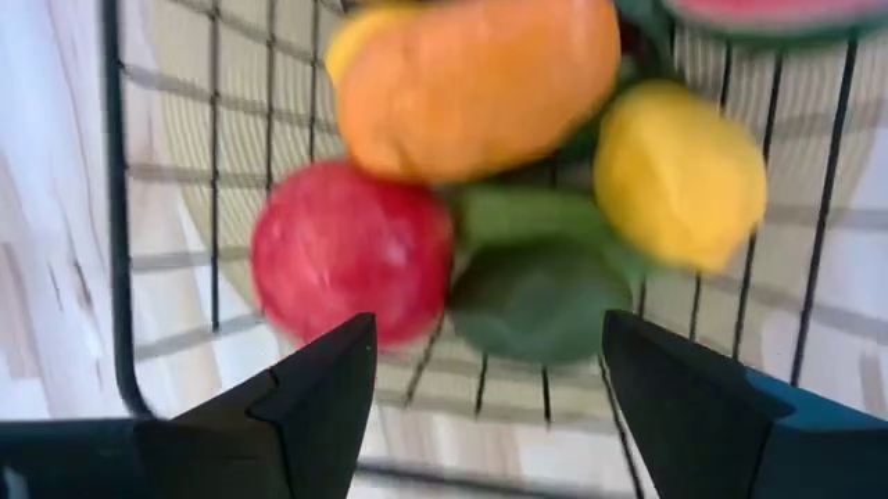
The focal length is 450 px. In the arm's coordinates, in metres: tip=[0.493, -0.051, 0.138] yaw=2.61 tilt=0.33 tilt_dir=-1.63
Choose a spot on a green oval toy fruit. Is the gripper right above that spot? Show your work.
Green oval toy fruit: pixel (537, 290)
Where the gripper would land: (500, 298)
Offset right in the picture ≈ 0.013 m
Offset up in the picture ≈ 0.003 m
Picture right, in the arm's axes = (cos(yaw), sin(yaw)) = (cos(2.61), sin(2.61)) = (-0.862, 0.507)
Picture up, in the arm's axes = (-sin(yaw), cos(yaw)) = (-0.507, -0.862)
Move = offset right × picture right + offset up × picture up = 0.013 × (-0.862, 0.507) + 0.003 × (-0.507, -0.862) = (-0.013, 0.004) m
Goal = tip + move = (0.493, -0.051) + (-0.013, 0.004) = (0.480, -0.047) m
Distance to move = √((-0.013)² + 0.004²) = 0.014 m
Lined up (within 0.02 m)? 0.014 < 0.02, so yes
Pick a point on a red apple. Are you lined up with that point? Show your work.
Red apple: pixel (353, 233)
Where the gripper would land: (500, 298)
Offset right in the picture ≈ -0.048 m
Offset up in the picture ≈ 0.024 m
Picture right, in the arm's axes = (cos(yaw), sin(yaw)) = (cos(2.61), sin(2.61)) = (-0.862, 0.507)
Picture up, in the arm's axes = (-sin(yaw), cos(yaw)) = (-0.507, -0.862)
Move = offset right × picture right + offset up × picture up = -0.048 × (-0.862, 0.507) + 0.024 × (-0.507, -0.862) = (0.029, -0.045) m
Goal = tip + move = (0.493, -0.051) + (0.029, -0.045) = (0.522, -0.096) m
Distance to move = √(0.029² + (-0.045)²) = 0.054 m
Lined up (within 0.02 m)? 0.054 ≥ 0.02, so no
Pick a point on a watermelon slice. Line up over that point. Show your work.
Watermelon slice: pixel (751, 21)
Where the gripper would land: (500, 298)
Offset right in the picture ≈ 0.074 m
Offset up in the picture ≈ 0.085 m
Picture right, in the arm's axes = (cos(yaw), sin(yaw)) = (cos(2.61), sin(2.61)) = (-0.862, 0.507)
Picture up, in the arm's axes = (-sin(yaw), cos(yaw)) = (-0.507, -0.862)
Move = offset right × picture right + offset up × picture up = 0.074 × (-0.862, 0.507) + 0.085 × (-0.507, -0.862) = (-0.107, -0.036) m
Goal = tip + move = (0.493, -0.051) + (-0.107, -0.036) = (0.386, -0.087) m
Distance to move = √((-0.107)² + (-0.036)²) = 0.113 m
Lined up before moving (within 0.02 m)? 0.113 ≥ 0.02, so no
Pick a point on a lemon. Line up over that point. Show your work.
Lemon: pixel (680, 161)
Where the gripper would land: (500, 298)
Offset right in the picture ≈ 0.060 m
Offset up in the picture ≈ 0.047 m
Picture right, in the arm's axes = (cos(yaw), sin(yaw)) = (cos(2.61), sin(2.61)) = (-0.862, 0.507)
Picture up, in the arm's axes = (-sin(yaw), cos(yaw)) = (-0.507, -0.862)
Move = offset right × picture right + offset up × picture up = 0.060 × (-0.862, 0.507) + 0.047 × (-0.507, -0.862) = (-0.076, -0.010) m
Goal = tip + move = (0.493, -0.051) + (-0.076, -0.010) = (0.417, -0.061) m
Distance to move = √((-0.076)² + (-0.010)²) = 0.077 m
Lined up before moving (within 0.02 m)? 0.077 ≥ 0.02, so no
